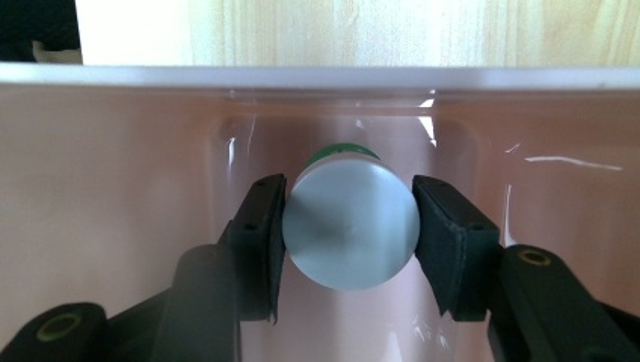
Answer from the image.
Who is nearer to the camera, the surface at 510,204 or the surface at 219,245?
the surface at 219,245

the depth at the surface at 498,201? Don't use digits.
one hundred seventy-one millimetres

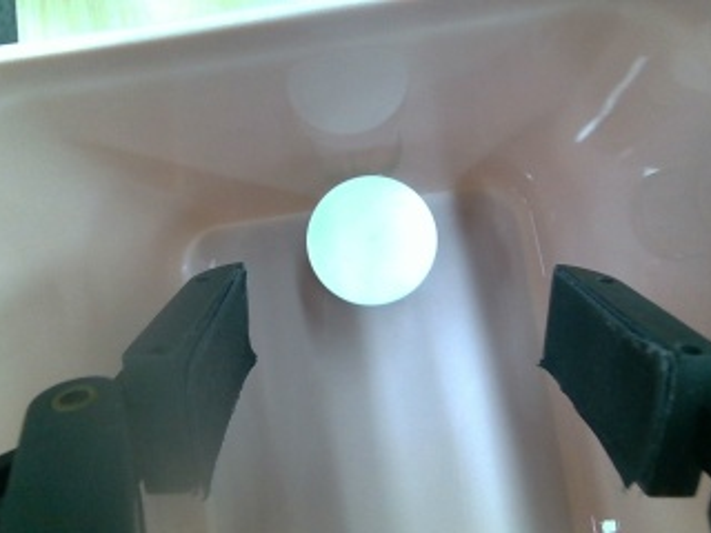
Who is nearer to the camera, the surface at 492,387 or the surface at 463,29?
the surface at 463,29

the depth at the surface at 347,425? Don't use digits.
one hundred ninety-eight millimetres

